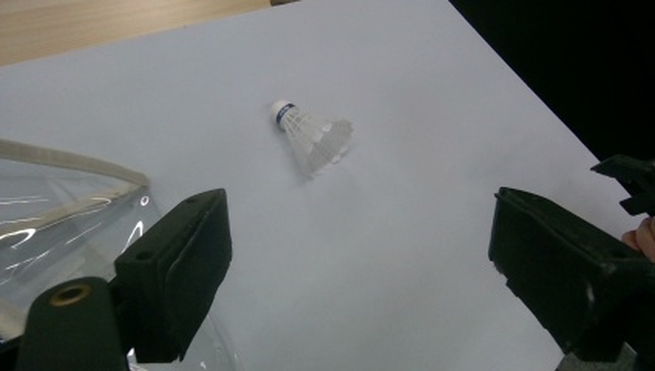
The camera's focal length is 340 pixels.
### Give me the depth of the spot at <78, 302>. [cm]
The camera is 5.9 centimetres from the spot at <78, 302>.

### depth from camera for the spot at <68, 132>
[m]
0.278 metres from the camera.

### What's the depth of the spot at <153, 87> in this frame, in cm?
31.7 centimetres from the camera.

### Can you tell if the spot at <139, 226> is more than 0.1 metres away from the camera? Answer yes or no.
Yes.

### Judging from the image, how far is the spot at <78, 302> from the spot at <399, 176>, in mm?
They're about 326 millimetres apart.

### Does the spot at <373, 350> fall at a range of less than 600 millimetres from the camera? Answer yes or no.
Yes.

